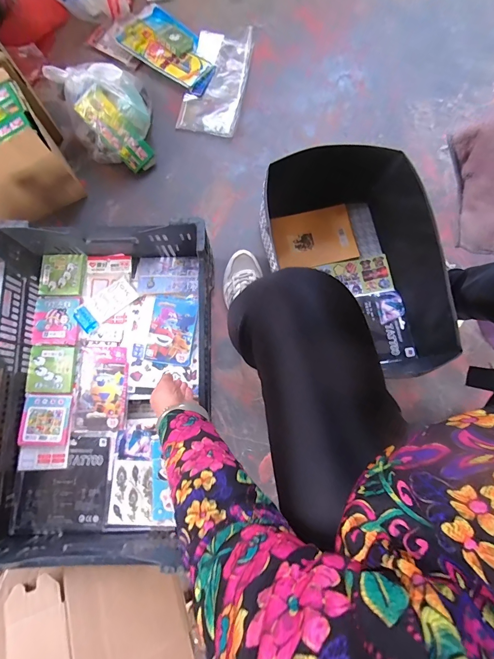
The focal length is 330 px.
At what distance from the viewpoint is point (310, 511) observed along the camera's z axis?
0.325 metres

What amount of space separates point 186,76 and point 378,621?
112.8 cm

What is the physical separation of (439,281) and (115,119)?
0.808 metres

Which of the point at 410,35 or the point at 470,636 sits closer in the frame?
the point at 470,636

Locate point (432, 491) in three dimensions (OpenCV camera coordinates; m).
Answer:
(0.105, 0.091, 0.187)

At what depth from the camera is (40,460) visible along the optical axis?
64.9 cm

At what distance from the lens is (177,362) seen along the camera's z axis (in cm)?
69.4

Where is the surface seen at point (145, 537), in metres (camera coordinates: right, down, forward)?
(-0.188, 0.384, 0.612)

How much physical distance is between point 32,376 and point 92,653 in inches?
19.68

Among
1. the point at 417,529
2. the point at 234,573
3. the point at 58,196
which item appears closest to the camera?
the point at 417,529

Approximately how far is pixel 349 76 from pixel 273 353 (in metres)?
0.987

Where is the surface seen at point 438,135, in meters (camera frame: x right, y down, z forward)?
(0.505, -0.511, 0.872)

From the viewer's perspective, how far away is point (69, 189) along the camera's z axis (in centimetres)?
79.8

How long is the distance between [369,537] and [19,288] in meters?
0.741

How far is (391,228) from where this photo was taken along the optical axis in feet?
2.598

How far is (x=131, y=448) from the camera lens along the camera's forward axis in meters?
0.659

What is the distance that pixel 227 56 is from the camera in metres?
0.923

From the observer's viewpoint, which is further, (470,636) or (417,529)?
(417,529)

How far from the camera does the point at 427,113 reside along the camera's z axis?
896 mm

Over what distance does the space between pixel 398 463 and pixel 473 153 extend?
33.5 cm

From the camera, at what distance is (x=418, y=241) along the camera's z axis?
2.244 ft

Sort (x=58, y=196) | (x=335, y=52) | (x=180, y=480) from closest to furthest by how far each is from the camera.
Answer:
(x=180, y=480) < (x=58, y=196) < (x=335, y=52)

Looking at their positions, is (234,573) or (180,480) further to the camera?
(180,480)
